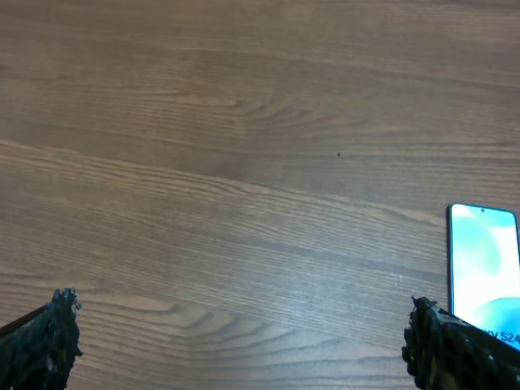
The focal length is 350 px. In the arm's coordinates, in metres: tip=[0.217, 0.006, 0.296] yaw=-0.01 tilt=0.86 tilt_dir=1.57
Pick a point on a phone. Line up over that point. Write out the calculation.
Phone: at (485, 271)
Going straight down, the gripper lands at: (246, 339)
Gap right in the image ≈ 0.266 m
Gap up in the image ≈ 0.072 m
Image right, in the arm's axes = (cos(yaw), sin(yaw)) = (cos(-0.01), sin(-0.01)) = (1.000, -0.010)
Image up, in the arm's axes = (-sin(yaw), cos(yaw)) = (0.010, 1.000)
Move = gap right * image right + gap up * image up = 0.266 * (1.000, -0.010) + 0.072 * (0.010, 1.000) = (0.267, 0.069) m
Goal = tip + move = (0.217, 0.006) + (0.267, 0.069) = (0.484, 0.075) m
Distance to move = sqrt(0.267^2 + 0.069^2) = 0.276 m
Lined up before moving (within 0.02 m)? 0.276 >= 0.02, so no
